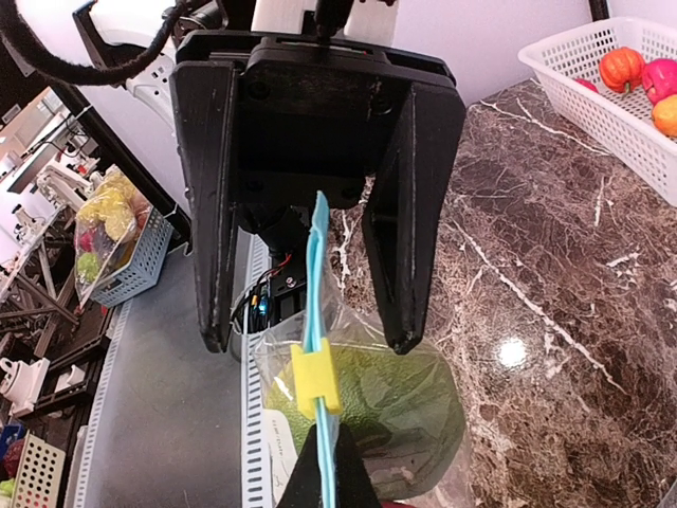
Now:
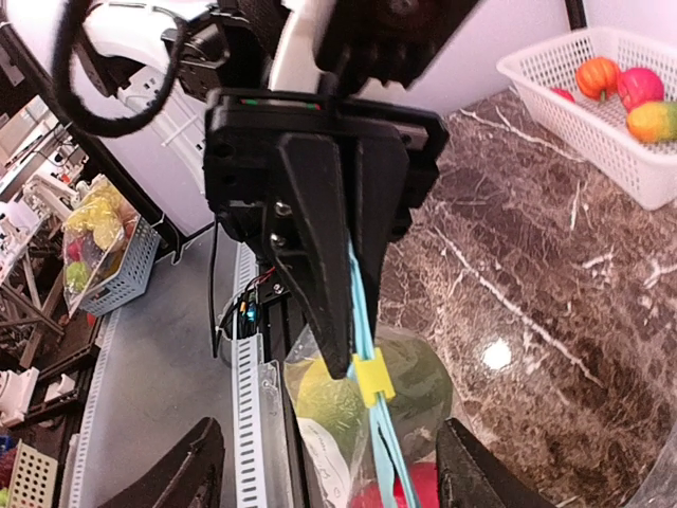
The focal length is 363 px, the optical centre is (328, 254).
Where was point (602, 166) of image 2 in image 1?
[627, 160]
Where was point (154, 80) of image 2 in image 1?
[163, 69]
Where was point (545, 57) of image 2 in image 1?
[567, 47]
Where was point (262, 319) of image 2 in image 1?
[274, 313]
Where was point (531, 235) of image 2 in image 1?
[554, 231]
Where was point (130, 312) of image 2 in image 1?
[141, 304]
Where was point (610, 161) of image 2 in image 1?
[636, 155]
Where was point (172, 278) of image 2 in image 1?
[184, 270]
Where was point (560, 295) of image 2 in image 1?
[583, 295]
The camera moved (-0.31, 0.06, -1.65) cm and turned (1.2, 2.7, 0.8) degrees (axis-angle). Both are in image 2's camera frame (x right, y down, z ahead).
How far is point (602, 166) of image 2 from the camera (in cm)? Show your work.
Match in image 1: (627, 160)
Lens distortion: too large to triangulate
Estimated depth ~ 35.5 cm
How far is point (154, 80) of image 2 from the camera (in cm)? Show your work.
Match in image 1: (163, 69)
Lens distortion: too large to triangulate
Estimated depth ~ 36.9 cm
